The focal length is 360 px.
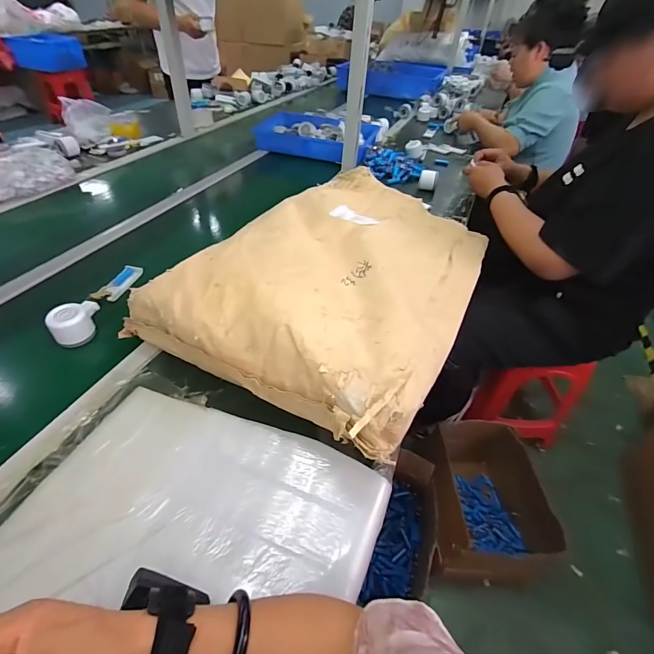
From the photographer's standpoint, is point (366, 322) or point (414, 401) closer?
point (414, 401)

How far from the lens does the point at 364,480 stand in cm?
46.5

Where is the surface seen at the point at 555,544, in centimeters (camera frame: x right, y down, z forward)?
(56.4, 53.4, 92.0)

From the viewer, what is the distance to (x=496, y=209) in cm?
92.4

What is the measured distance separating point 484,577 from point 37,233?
1.57 metres

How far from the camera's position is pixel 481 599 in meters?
1.03

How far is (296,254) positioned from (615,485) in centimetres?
145.2

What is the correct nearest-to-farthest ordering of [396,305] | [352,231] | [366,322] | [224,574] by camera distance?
1. [224,574]
2. [366,322]
3. [396,305]
4. [352,231]

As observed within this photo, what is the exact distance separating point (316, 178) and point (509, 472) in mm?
1123

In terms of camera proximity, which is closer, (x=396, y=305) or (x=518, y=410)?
(x=396, y=305)

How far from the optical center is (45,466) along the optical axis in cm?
44.9

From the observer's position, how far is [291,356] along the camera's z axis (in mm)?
451

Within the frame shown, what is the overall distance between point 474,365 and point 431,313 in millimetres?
456

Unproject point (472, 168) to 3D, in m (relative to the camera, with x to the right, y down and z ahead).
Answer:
(0.410, -0.450, 0.988)

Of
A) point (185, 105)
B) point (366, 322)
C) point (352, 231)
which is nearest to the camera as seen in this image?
point (366, 322)

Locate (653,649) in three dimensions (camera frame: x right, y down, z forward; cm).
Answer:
(85.3, 83.8, 99.2)

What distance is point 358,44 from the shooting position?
0.94 meters

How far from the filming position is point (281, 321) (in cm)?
47.0

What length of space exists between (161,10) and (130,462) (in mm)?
1367

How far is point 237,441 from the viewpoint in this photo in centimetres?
48.6

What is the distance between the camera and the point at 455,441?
1177 mm

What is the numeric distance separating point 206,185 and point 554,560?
1.48 metres

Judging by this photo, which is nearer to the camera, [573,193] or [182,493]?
[182,493]
